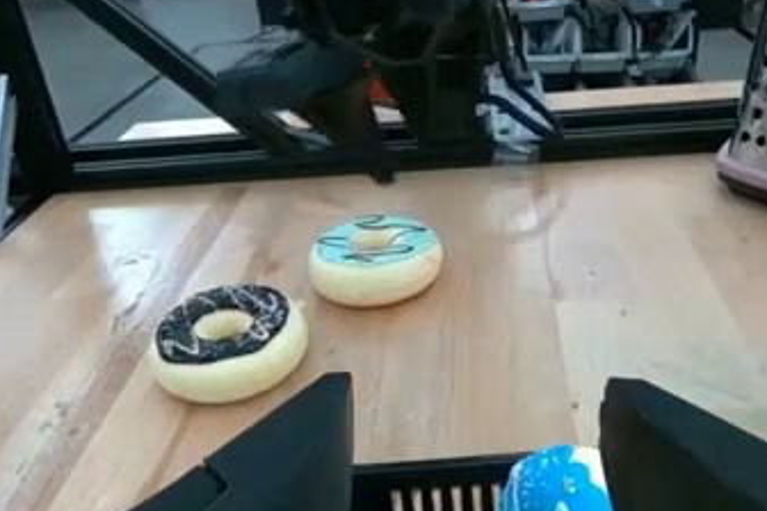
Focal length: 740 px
> The pale doughnut at 229,343: how wide in millimetres?
78 mm.
> The pale doughnut at 229,343 is how far from the camera in millimetres?
377 mm.
